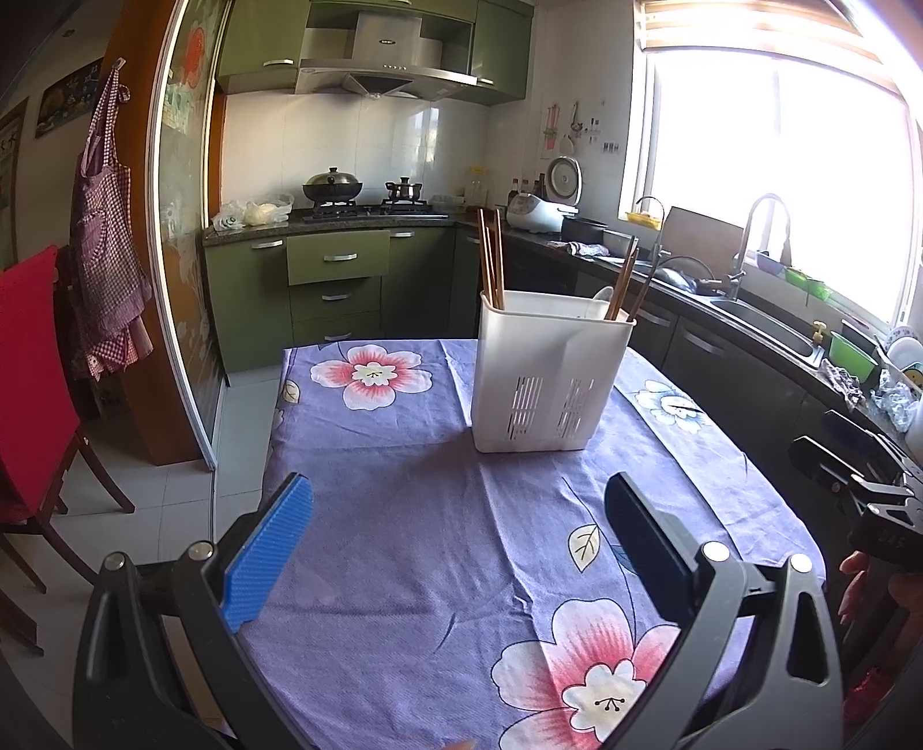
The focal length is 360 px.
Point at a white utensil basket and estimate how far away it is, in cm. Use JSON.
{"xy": [549, 355], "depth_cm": 30.9}
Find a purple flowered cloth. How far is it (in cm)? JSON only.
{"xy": [456, 592], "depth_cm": 23.1}
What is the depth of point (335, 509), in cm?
28.5
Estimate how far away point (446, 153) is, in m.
2.03
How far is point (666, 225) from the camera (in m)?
1.23
